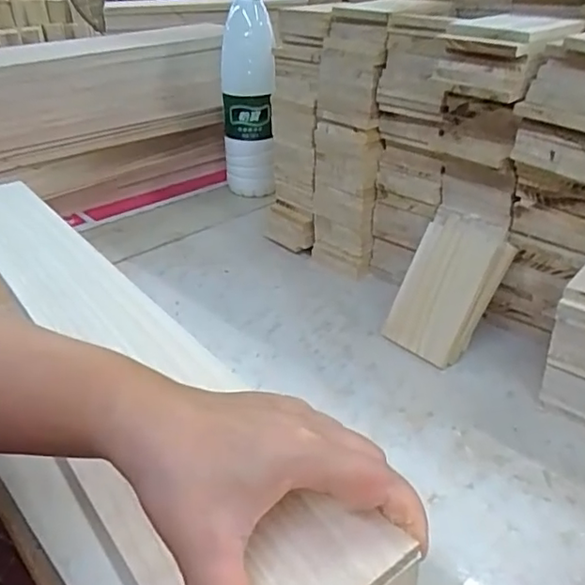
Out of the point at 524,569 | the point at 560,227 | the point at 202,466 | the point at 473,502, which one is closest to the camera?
the point at 202,466

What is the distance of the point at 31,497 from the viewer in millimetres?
437

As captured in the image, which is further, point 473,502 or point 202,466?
point 473,502

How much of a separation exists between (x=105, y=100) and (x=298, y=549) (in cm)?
74.9

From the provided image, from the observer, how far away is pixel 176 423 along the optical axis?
24.1cm

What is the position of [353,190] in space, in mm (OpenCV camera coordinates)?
(67, -114, 634)

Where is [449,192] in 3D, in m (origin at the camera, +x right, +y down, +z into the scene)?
(0.160, -0.105, 0.592)

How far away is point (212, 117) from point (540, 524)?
0.725 metres

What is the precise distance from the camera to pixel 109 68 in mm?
825

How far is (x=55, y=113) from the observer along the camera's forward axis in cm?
77.7

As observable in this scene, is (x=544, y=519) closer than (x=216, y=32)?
Yes

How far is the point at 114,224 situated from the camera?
82.0 cm

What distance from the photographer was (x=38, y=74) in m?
0.764

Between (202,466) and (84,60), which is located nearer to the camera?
(202,466)

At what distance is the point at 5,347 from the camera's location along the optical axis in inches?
10.25

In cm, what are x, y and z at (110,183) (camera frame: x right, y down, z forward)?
(-27.3, -16.4, 84.5)

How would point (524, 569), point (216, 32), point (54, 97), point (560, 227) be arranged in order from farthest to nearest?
1. point (216, 32)
2. point (54, 97)
3. point (560, 227)
4. point (524, 569)

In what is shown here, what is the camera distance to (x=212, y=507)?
22.4 cm

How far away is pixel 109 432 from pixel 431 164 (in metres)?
0.450

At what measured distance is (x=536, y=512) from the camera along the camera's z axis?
1.388ft

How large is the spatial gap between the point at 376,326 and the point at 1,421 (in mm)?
415

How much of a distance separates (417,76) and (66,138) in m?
0.496

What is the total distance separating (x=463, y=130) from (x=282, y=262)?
0.959ft
